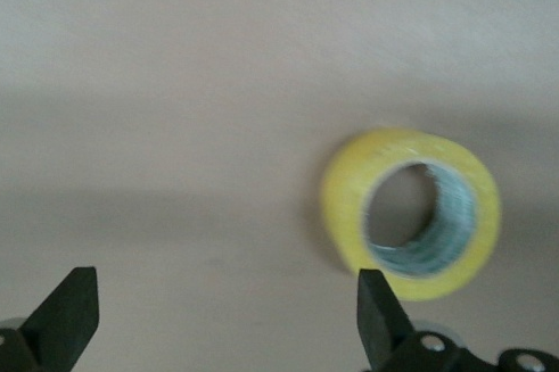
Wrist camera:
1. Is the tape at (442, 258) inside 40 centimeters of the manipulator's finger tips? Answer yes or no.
Yes.
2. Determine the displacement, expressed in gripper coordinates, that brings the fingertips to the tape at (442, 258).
Right: 14.0 centimeters, down: 4.1 centimeters, forward: 13.9 centimeters.
